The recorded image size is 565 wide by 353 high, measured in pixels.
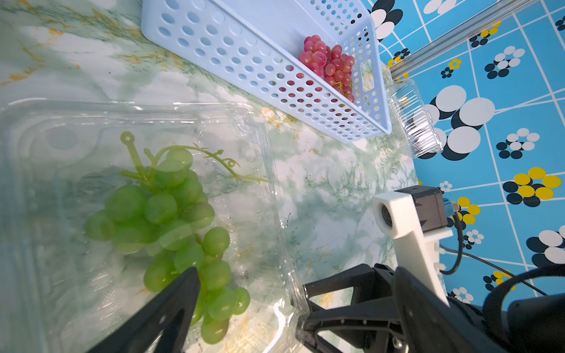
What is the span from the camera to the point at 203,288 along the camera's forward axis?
13.8 cm

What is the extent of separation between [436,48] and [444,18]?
93 mm

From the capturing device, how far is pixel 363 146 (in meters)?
0.432

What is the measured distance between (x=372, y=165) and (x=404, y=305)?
0.383 metres

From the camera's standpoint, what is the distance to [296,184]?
270mm

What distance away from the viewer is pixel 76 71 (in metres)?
0.145

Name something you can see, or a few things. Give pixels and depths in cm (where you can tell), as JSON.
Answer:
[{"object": "basket", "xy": [232, 51], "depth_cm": 18.7}, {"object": "clear container", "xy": [272, 183]}]

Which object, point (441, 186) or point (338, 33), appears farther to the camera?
point (441, 186)

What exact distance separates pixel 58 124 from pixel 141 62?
7.8 cm

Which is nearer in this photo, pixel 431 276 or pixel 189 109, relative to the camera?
pixel 431 276

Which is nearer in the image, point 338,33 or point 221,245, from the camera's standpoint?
point 221,245

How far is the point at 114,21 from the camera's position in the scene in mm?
169

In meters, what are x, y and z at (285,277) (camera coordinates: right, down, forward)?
(-0.007, 0.118, 0.223)

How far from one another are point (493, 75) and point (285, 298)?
778 mm

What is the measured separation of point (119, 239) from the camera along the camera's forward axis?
128mm

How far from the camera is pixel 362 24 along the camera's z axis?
1.336 ft

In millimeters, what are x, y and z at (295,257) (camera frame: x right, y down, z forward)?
(4, 104, 239)

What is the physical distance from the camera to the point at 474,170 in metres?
0.586
